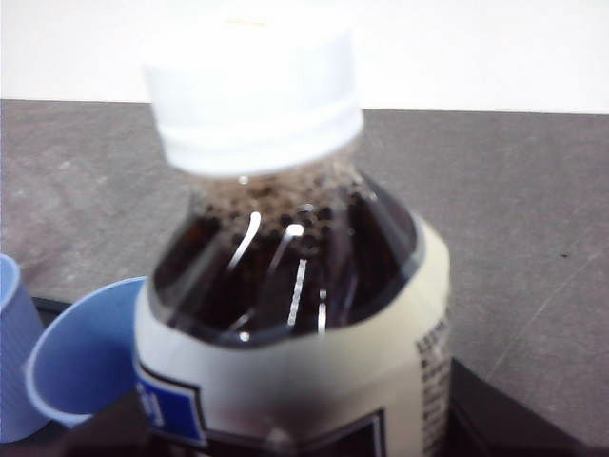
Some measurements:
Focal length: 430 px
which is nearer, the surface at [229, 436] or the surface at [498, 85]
The surface at [229, 436].
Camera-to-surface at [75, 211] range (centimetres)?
49.8 centimeters.
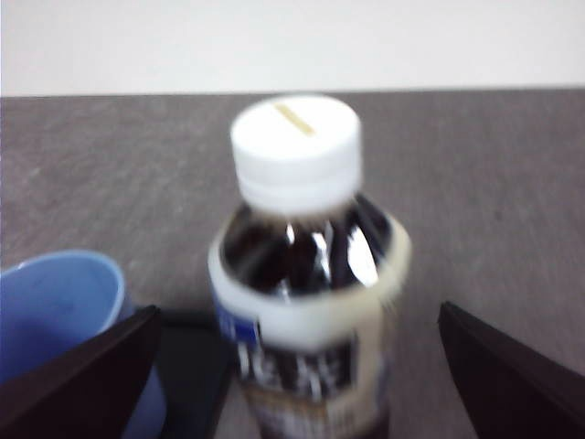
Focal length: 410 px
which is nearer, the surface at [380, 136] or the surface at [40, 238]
The surface at [40, 238].
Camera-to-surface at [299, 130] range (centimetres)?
10.1 centimeters.
